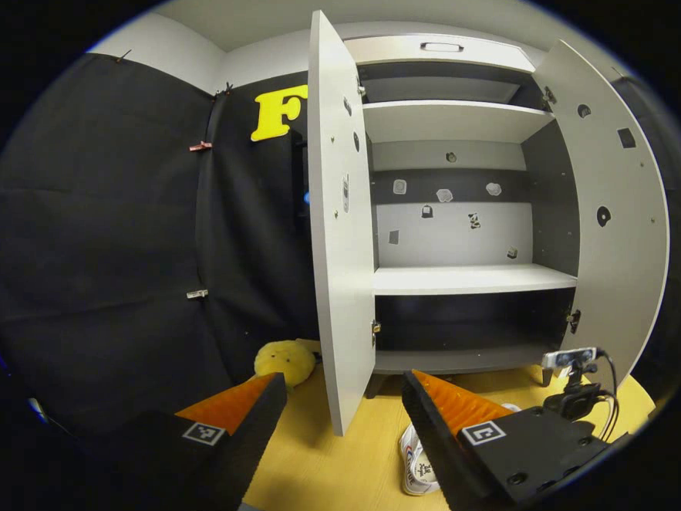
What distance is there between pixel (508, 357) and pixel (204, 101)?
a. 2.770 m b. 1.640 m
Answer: b
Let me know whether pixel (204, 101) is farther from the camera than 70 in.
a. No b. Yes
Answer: a
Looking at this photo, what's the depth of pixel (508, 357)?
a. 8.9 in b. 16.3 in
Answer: b
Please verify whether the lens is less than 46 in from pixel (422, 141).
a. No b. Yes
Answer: b
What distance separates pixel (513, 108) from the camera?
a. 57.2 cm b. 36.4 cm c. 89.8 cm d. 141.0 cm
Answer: b
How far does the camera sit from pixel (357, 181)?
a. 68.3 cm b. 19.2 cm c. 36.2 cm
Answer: c
